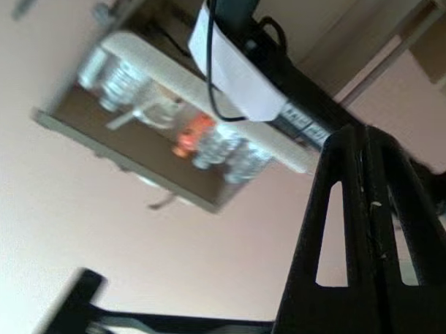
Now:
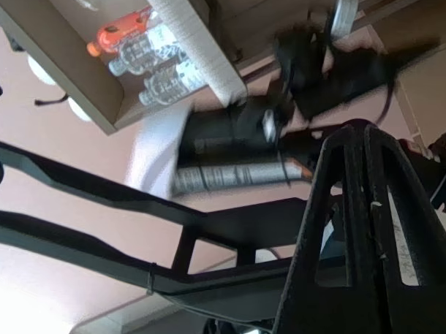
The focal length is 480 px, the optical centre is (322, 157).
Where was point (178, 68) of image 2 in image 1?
[250, 145]
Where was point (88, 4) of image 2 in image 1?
[161, 124]
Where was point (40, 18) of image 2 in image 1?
[133, 142]
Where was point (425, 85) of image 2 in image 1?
out of view
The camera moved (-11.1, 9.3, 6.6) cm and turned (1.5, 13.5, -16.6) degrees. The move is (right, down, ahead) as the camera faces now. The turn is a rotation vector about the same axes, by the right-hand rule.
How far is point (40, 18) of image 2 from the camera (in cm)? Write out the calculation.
In image 1: (133, 142)
Lens distortion: small
With the camera's turn undone = (133, 142) rotated by (-1.5, -13.5, 16.6) degrees = (1, 75)
Shift in y = 75 − 18 = 57 px
Pixels from centre = 75 − 157 = -82 px
Depth = (focal length × move down − pixels from centre × move ahead) / shift = (480 × 9.3 − (-82) × 6.6) / 57 = (4464 − (-541.2)) / 57 = 5005.2 / 57 = 87.8 cm
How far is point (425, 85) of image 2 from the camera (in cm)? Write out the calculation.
In image 1: out of view, so can't triangulate
Depth by eye ≈ 93.7 cm
